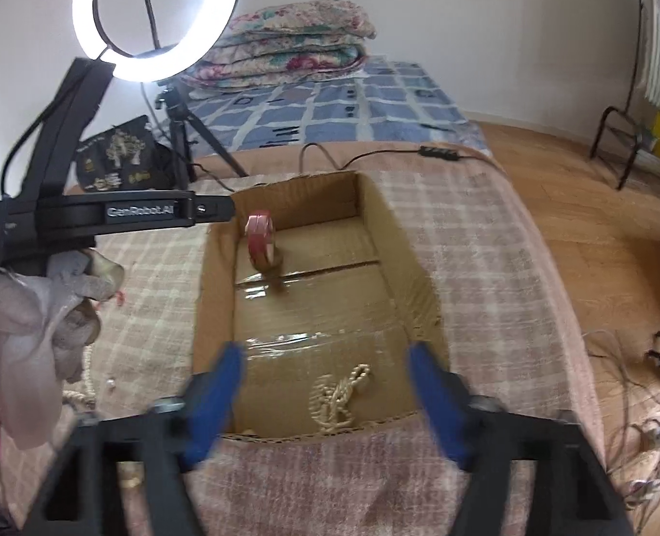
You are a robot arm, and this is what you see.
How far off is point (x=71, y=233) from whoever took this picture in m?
0.091 meters
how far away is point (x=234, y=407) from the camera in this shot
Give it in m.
0.213 meters
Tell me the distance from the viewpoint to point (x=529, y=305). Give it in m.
0.247 meters
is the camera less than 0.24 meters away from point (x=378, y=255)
No
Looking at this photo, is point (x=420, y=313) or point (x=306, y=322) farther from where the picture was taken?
Point (x=306, y=322)
